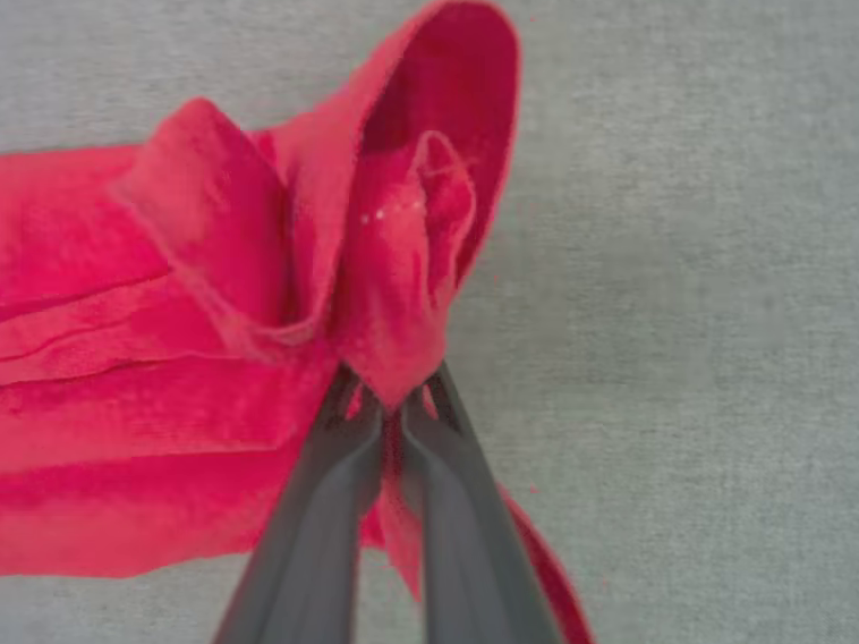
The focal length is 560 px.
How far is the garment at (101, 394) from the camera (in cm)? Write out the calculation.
True size ≈ 14.0 cm
Edges: (35, 154), (150, 569)
Apparent size = √((150 − 35)² + (569 − 154)²) = 431 px
Distance from the camera = focal length × true size ÷ apparent size = 560 × 14.0 ÷ 431 = 18.2 cm
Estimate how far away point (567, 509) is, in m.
0.17
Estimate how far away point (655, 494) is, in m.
0.16
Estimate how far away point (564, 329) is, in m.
0.16
